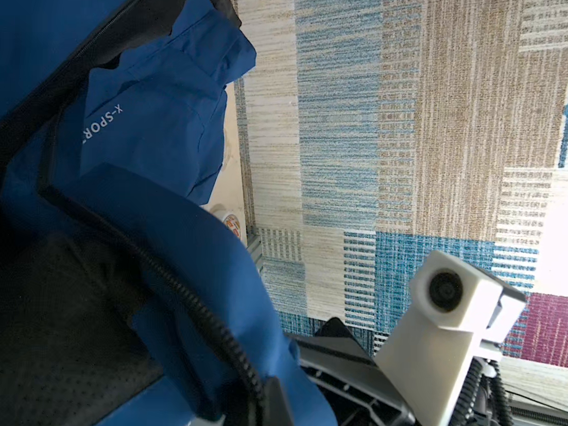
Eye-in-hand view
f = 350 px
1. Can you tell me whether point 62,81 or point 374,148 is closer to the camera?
point 62,81
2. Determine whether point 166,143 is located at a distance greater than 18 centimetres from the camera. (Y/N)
Y
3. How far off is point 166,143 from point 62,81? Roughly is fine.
around 12 centimetres
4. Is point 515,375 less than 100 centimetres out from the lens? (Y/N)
Y
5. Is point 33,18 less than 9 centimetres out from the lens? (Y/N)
N
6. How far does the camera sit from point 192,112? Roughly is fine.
around 39 centimetres
